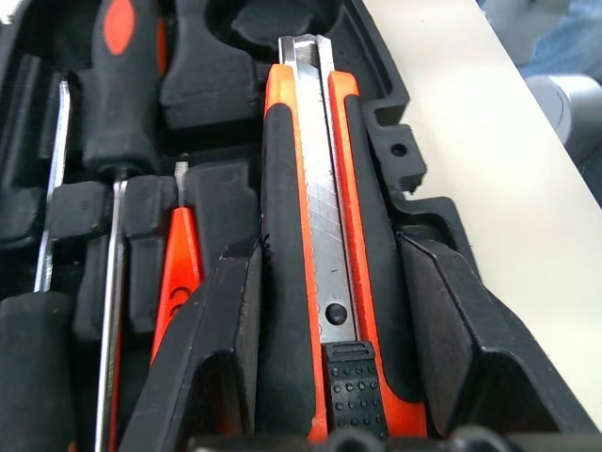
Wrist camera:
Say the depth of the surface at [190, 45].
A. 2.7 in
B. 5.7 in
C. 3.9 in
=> B
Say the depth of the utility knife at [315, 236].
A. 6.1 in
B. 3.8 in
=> B
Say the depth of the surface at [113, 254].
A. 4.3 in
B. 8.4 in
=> A
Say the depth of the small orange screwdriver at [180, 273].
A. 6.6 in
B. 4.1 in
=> B
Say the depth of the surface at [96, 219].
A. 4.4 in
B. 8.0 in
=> A
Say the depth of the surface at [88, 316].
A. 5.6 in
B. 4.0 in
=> B
